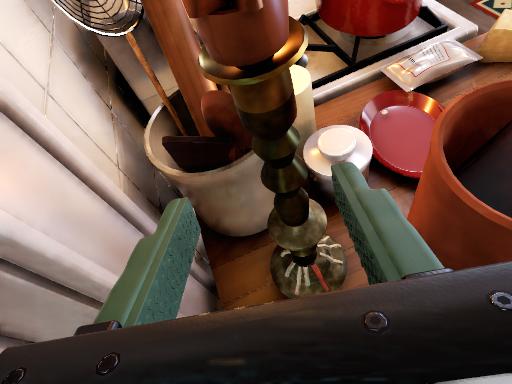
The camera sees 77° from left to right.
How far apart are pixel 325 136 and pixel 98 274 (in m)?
0.333

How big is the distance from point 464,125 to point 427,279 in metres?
0.229

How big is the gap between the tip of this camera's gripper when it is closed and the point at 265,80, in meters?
0.066

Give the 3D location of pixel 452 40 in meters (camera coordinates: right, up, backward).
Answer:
(0.358, 0.276, -0.587)

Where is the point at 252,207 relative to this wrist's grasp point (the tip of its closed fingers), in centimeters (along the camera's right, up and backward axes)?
(-0.8, -1.7, -27.3)

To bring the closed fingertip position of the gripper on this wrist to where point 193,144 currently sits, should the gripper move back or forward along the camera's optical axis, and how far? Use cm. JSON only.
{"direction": "forward", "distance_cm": 11.7}

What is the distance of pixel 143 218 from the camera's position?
30.9cm

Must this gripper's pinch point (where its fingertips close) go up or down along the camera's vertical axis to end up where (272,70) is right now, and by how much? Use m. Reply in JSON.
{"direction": "up", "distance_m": 0.064}

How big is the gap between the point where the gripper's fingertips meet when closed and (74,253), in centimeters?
12.0

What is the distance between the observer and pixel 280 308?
0.063 meters

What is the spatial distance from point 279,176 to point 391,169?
28.3 centimetres

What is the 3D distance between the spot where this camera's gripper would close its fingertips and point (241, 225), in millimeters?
307

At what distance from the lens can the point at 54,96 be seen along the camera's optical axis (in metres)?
0.293

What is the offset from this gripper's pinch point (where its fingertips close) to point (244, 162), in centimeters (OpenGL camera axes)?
(-1.5, 3.5, -19.5)

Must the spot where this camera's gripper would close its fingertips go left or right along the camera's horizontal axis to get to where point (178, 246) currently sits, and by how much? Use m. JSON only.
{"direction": "left", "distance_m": 0.034}

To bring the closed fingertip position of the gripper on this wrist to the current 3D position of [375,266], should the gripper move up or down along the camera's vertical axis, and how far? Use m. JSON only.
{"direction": "down", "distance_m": 0.017}

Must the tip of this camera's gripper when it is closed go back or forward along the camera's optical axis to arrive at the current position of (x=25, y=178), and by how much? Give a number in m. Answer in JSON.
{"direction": "forward", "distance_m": 0.031}

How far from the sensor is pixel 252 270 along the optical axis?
0.456m

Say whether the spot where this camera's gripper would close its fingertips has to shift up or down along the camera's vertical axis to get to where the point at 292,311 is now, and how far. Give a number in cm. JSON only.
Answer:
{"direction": "down", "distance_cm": 2.0}

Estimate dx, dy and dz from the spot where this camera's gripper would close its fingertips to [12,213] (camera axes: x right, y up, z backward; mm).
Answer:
(-126, -7, -10)
